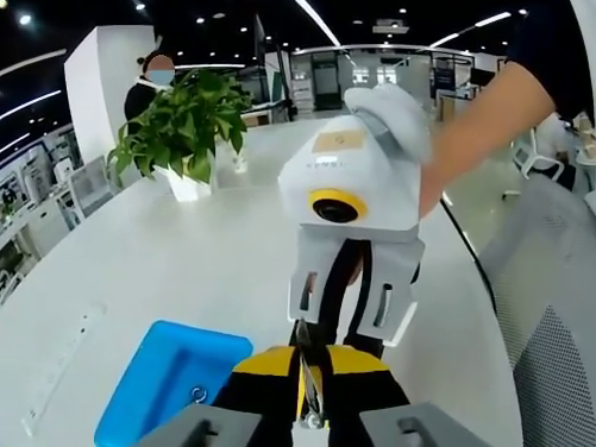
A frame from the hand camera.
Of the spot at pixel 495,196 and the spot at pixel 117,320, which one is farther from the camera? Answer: spot at pixel 495,196
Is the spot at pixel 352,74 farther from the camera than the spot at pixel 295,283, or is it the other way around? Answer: spot at pixel 352,74
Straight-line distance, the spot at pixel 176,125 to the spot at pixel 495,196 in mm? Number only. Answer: 2939
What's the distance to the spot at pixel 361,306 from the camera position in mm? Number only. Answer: 140
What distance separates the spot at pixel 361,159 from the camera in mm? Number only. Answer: 104
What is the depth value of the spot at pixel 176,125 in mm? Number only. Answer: 466
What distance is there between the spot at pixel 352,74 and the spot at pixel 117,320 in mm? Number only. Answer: 6235
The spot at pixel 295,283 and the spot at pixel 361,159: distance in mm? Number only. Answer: 98
